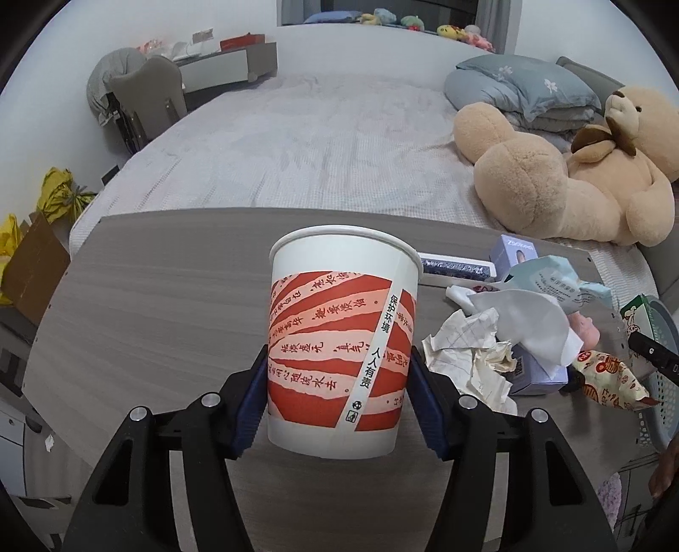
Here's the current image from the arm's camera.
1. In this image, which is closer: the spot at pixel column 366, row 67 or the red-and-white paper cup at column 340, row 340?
red-and-white paper cup at column 340, row 340
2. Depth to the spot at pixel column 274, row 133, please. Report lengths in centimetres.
62.7
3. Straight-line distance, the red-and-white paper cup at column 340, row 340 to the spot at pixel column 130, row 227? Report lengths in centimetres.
35.4
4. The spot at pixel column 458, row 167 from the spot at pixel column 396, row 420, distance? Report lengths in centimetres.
64.3
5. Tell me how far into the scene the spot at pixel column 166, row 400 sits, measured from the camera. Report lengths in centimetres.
15.2
